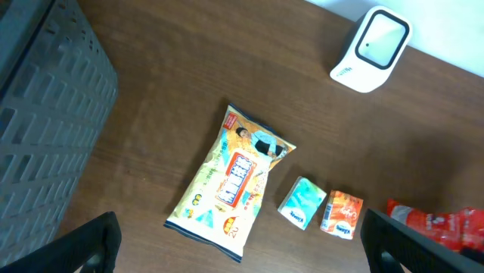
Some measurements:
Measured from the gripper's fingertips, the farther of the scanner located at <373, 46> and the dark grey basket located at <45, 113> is the scanner.
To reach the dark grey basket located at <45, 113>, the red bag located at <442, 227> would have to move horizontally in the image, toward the left.
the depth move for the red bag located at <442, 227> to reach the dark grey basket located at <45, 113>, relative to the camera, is closer
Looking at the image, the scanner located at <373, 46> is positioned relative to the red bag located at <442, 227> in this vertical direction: up.
